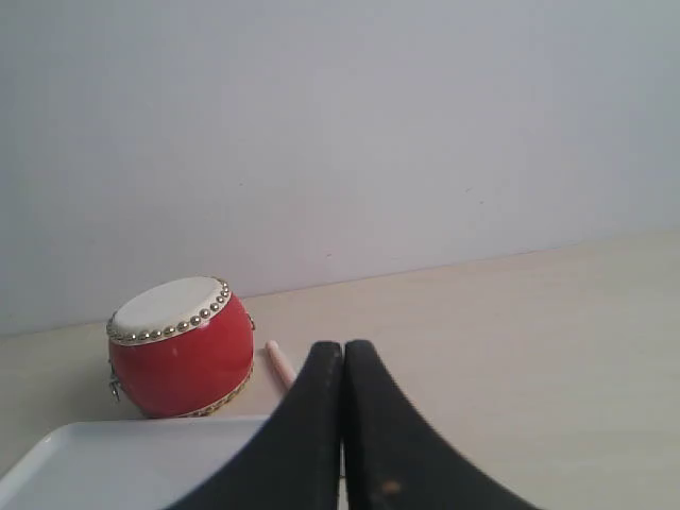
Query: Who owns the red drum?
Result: I can't tell from the photo who owns it.
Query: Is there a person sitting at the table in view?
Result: No, nobody can be seen in the photo.
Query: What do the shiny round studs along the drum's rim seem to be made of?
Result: They seem to be made of metal.
Query: Work out how far the spot at column 343, row 66 is from the camera's viewpoint. Round it. Say it as you would aloud.
Result: twenty-four inches
